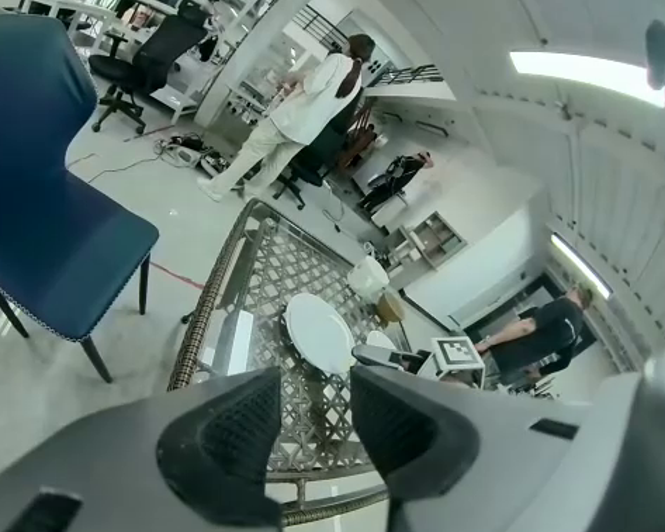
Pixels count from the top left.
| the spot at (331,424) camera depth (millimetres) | 282 |
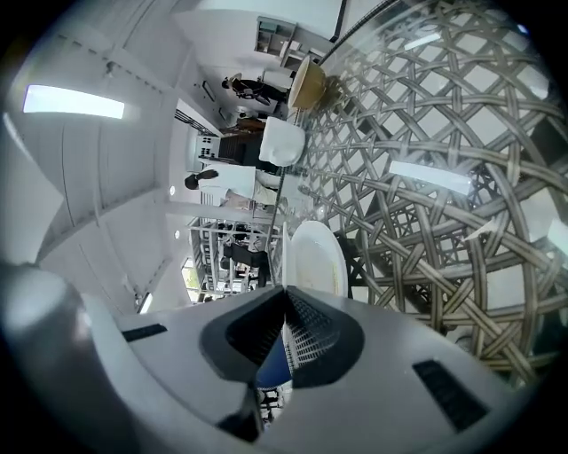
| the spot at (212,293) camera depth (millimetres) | 3163 |
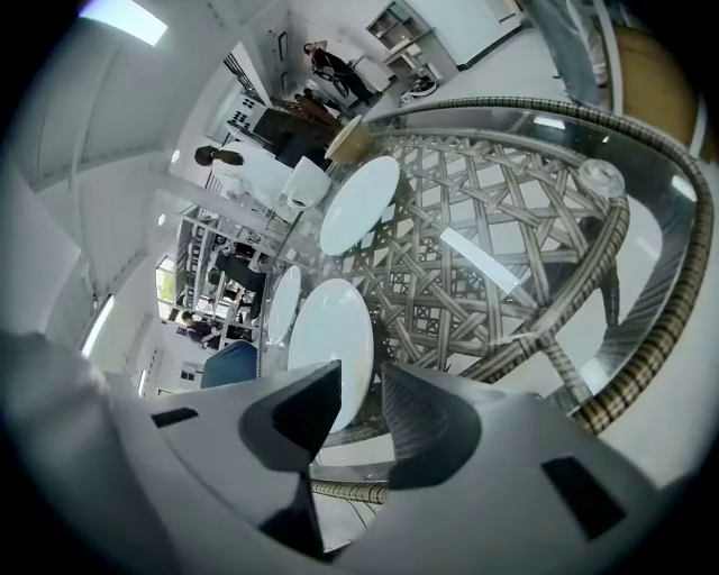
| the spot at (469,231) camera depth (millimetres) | 109 |
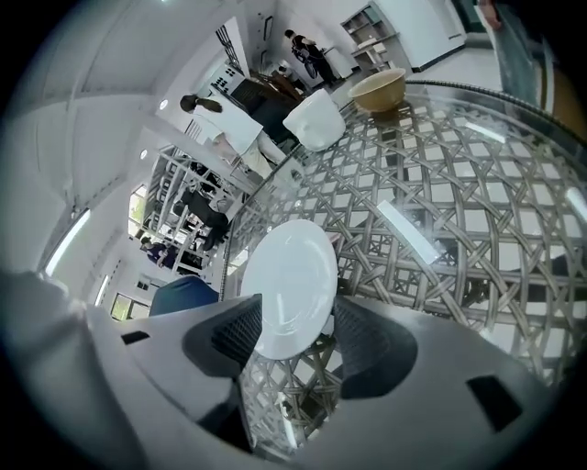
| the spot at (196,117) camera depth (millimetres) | 903 |
